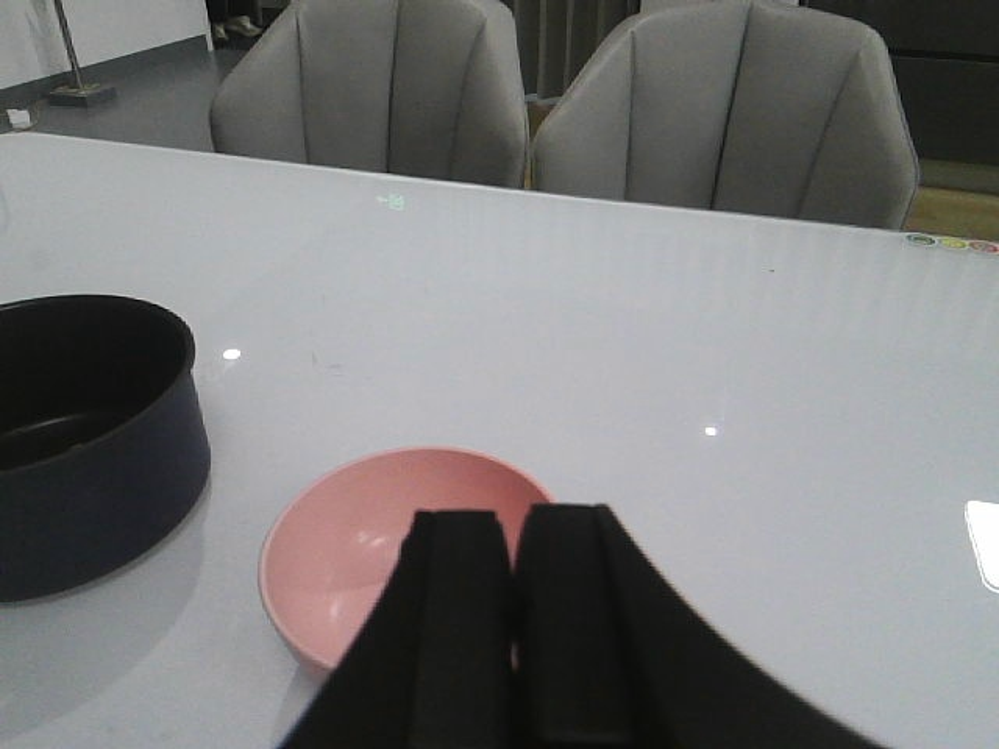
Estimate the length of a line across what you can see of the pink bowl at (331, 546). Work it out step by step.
Actual size ≈ 13.0 cm
Edges: (267, 610), (503, 462)
Size in pixels = √((503 − 267)² + (610 − 462)²) = 279 px
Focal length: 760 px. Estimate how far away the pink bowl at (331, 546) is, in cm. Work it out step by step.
Depth = focal length × actual size / size in pixels = 760 × 13.0 / 279 = 35.4 cm
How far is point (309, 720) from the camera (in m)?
0.072
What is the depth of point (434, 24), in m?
1.074
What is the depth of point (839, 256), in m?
0.715
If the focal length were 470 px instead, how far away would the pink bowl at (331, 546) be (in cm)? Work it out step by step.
Depth = focal length × actual size / size in pixels = 470 × 13.0 / 279 = 21.9 cm
